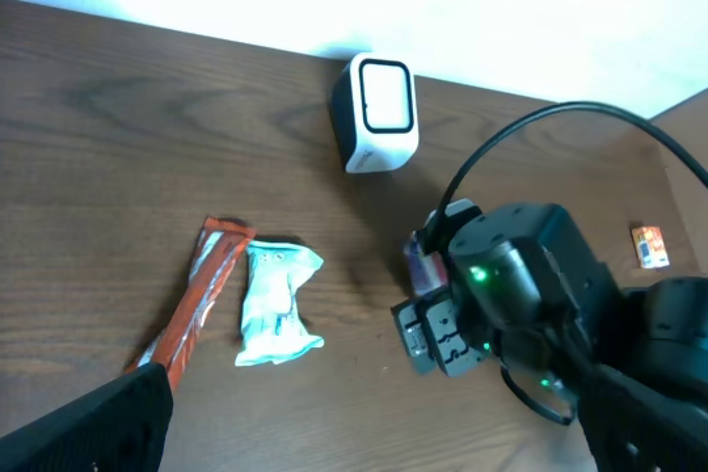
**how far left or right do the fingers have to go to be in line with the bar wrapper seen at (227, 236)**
left: 0.143 m

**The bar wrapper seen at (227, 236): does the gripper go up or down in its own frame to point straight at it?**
down

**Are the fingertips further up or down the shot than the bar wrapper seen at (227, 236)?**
down

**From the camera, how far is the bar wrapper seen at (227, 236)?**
0.415 m

